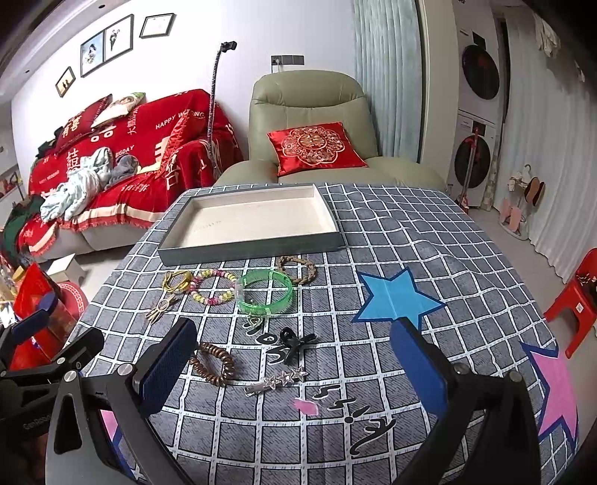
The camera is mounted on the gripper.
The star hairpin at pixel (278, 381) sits 20 centimetres from the camera.
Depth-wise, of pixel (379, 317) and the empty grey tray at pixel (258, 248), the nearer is pixel (379, 317).
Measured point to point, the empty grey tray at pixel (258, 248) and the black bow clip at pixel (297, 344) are 16 centimetres apart.
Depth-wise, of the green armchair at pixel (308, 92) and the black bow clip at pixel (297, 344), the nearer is the black bow clip.
